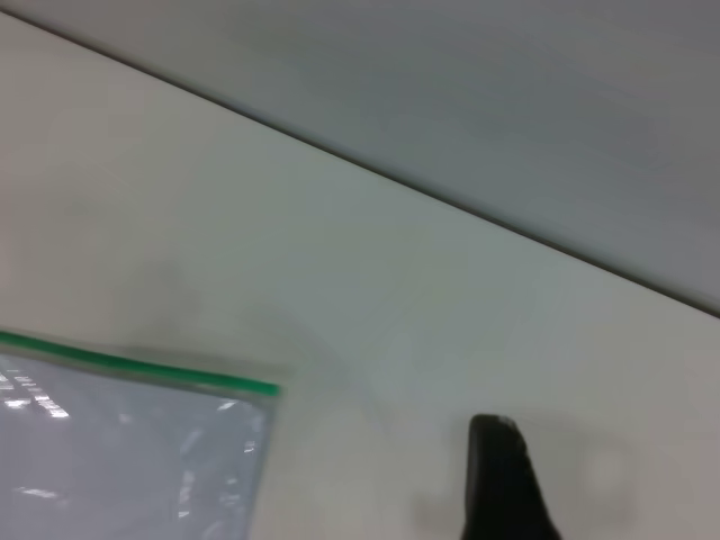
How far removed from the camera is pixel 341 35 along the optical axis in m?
0.488

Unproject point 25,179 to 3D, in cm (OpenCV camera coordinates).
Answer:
(-29.5, -8.6, 61.9)

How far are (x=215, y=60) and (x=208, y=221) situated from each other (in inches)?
5.43

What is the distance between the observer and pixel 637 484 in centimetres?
53.6

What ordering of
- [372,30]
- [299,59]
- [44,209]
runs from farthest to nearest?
[44,209] → [299,59] → [372,30]

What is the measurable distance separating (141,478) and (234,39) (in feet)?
1.181

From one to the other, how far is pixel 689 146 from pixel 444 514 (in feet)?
1.048

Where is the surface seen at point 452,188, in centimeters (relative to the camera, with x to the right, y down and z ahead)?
(8.8, -7.8, 61.0)

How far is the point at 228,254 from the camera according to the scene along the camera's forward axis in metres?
0.592

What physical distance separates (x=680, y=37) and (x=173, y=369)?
1.426 ft

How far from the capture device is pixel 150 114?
0.629 metres

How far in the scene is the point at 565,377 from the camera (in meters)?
0.557

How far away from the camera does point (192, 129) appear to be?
24.55 inches

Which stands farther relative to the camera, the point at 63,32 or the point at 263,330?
the point at 63,32

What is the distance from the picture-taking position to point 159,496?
55.0 cm

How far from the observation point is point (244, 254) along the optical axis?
592 millimetres

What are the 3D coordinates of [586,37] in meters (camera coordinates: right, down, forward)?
(0.132, -0.135, 0.391)

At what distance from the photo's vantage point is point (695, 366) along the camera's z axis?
21.85 inches

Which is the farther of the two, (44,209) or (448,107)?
(44,209)

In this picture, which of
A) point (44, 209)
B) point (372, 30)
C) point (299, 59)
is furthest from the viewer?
point (44, 209)

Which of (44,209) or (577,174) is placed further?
(44,209)

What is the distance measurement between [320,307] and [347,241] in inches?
2.46

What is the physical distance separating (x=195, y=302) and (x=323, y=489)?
189 millimetres
